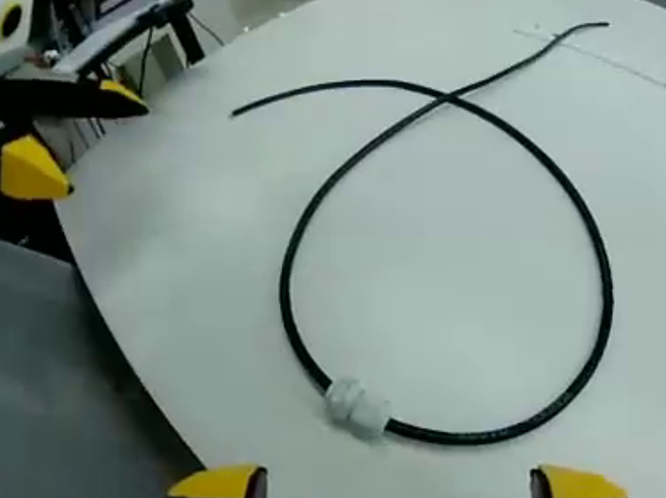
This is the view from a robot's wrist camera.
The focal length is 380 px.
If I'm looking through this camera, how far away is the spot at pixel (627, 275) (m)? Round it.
About 0.18 m
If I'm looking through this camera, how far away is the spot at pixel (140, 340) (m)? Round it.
About 0.24 m
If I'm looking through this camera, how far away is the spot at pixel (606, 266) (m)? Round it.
About 0.18 m
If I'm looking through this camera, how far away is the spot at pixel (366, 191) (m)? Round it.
About 0.27 m
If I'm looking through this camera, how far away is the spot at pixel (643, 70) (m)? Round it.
About 0.32 m
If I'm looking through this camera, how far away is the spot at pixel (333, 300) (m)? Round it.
About 0.22 m
